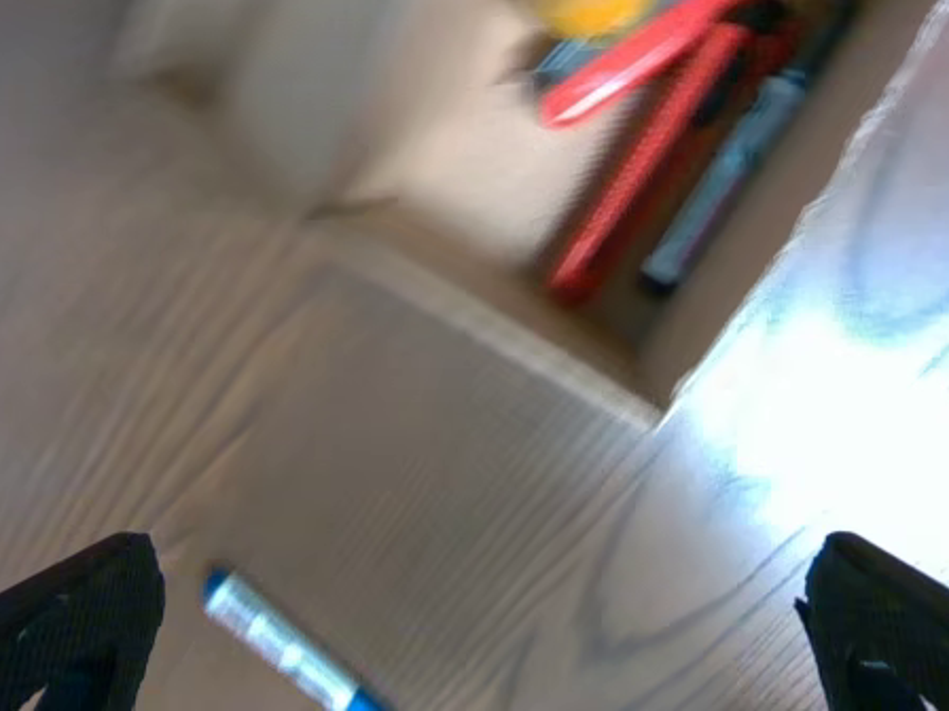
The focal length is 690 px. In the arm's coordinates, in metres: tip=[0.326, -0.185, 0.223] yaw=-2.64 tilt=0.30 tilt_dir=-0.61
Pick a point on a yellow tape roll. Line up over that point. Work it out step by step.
Yellow tape roll: pixel (589, 9)
Going straight down, the gripper lands at: (524, 354)
Error right in the picture ≈ 0.019 m
Error up in the picture ≈ 0.123 m
Picture right, in the arm's axes = (cos(yaw), sin(yaw)) = (cos(-2.64), sin(-2.64)) = (-0.877, -0.481)
Picture up, in the arm's axes = (-sin(yaw), cos(yaw)) = (0.481, -0.877)
Move = error right × picture right + error up × picture up = 0.019 × (-0.877, -0.481) + 0.123 × (0.481, -0.877) = (0.042, -0.117) m
Goal = tip + move = (0.326, -0.185) + (0.042, -0.117) = (0.368, -0.302) m
Length of the move = √(0.042² + (-0.117)²) = 0.124 m
Lined up to begin with (within 0.02 m)? 0.124 ≥ 0.02, so no
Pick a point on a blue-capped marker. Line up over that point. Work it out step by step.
Blue-capped marker: pixel (238, 608)
Going straight down, the gripper lands at: (524, 354)
Error right in the picture ≈ -0.156 m
Error up in the picture ≈ -0.166 m
Picture right, in the arm's axes = (cos(yaw), sin(yaw)) = (cos(-2.64), sin(-2.64)) = (-0.877, -0.481)
Picture up, in the arm's axes = (-sin(yaw), cos(yaw)) = (0.481, -0.877)
Move = error right × picture right + error up × picture up = -0.156 × (-0.877, -0.481) + (-0.166) × (0.481, -0.877) = (0.057, 0.221) m
Goal = tip + move = (0.326, -0.185) + (0.057, 0.221) = (0.383, 0.036) m
Length of the move = √(0.057² + 0.221²) = 0.228 m
Lined up to begin with (within 0.02 m)? 0.228 ≥ 0.02, so no
